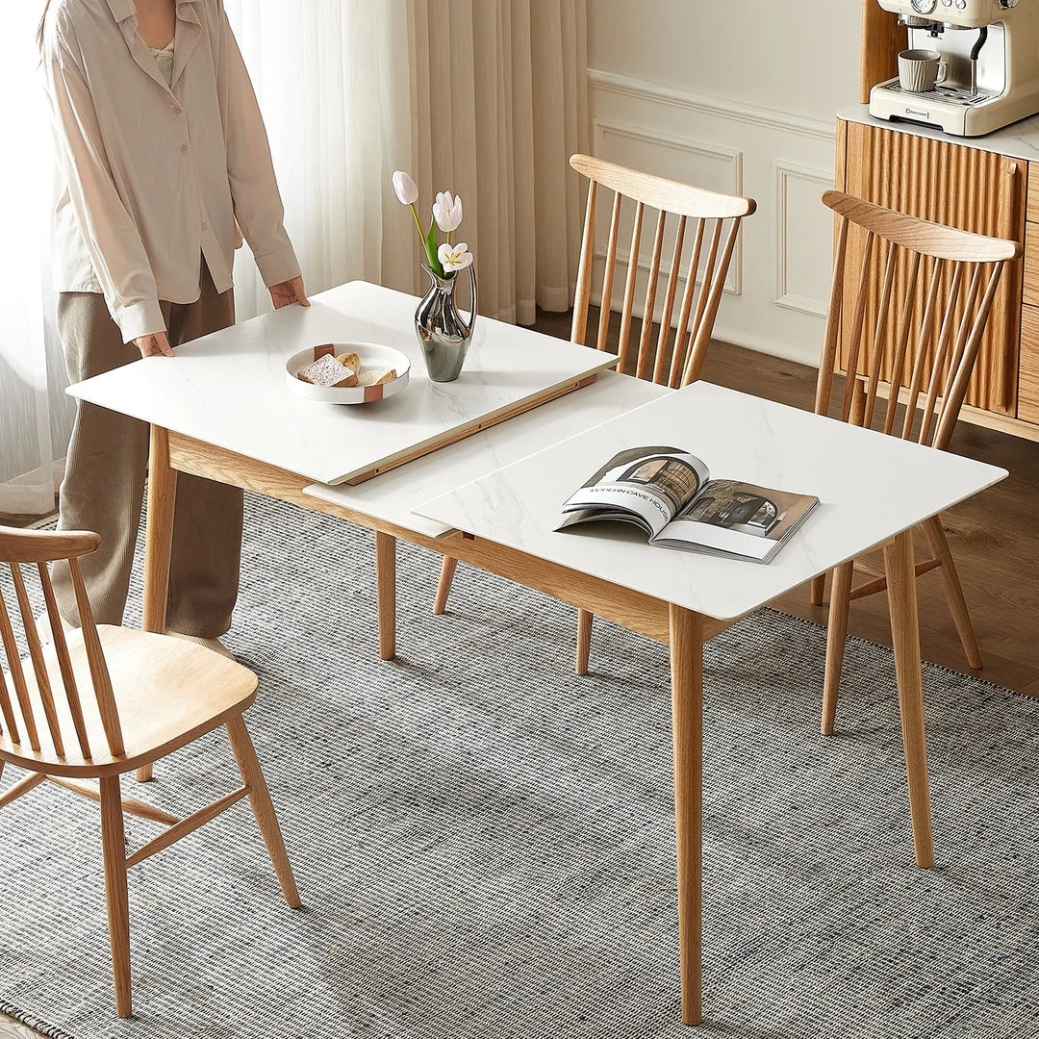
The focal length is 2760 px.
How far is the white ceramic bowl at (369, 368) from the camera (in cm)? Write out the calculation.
Edges: (286, 372), (410, 372)
Actual size ≈ 20.9 cm
Apparent size = 410 - 286 = 124 px
Distance from the camera = focal length · actual size / apparent size = 2760 · 20.9 / 124 = 465.2 cm
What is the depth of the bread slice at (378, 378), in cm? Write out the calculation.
Edges: (358, 380), (397, 374)
Actual size ≈ 6.7 cm
Apparent size = √((397 - 358)² + (380 - 374)²) = 39 px
Distance from the camera = focal length · actual size / apparent size = 2760 · 6.7 / 39 = 474.2 cm
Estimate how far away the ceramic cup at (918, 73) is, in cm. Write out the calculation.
Edges: (898, 70), (945, 70)
Actual size ≈ 11.0 cm
Apparent size = 945 - 898 = 47 px
Distance from the camera = focal length · actual size / apparent size = 2760 · 11.0 / 47 = 646.0 cm
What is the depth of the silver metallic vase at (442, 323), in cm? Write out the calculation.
Edges: (444, 277), (444, 383)
Actual size ≈ 17.7 cm
Apparent size = 383 - 277 = 106 px
Distance from the camera = focal length · actual size / apparent size = 2760 · 17.7 / 106 = 460.9 cm
